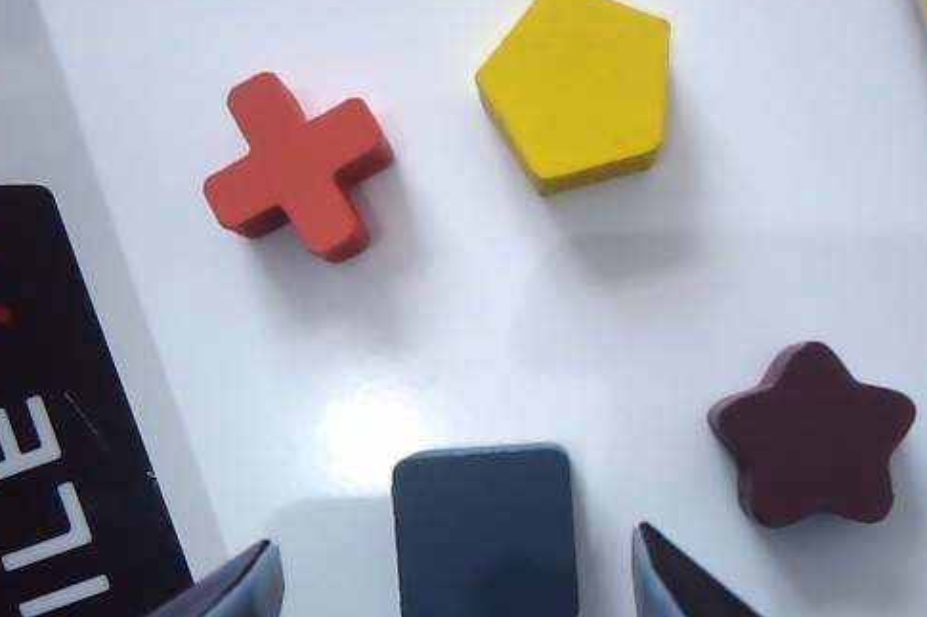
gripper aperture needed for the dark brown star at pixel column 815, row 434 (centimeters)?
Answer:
Roughly 3.3 cm.
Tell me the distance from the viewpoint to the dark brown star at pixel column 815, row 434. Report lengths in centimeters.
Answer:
Roughly 15.6 cm.
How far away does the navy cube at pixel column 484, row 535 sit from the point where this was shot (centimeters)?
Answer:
Roughly 15.9 cm.
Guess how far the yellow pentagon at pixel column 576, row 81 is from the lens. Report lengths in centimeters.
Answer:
Roughly 15.8 cm.
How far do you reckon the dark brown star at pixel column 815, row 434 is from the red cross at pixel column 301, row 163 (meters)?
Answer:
Roughly 0.106 m.
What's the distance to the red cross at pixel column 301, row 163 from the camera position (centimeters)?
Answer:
Roughly 16.0 cm.
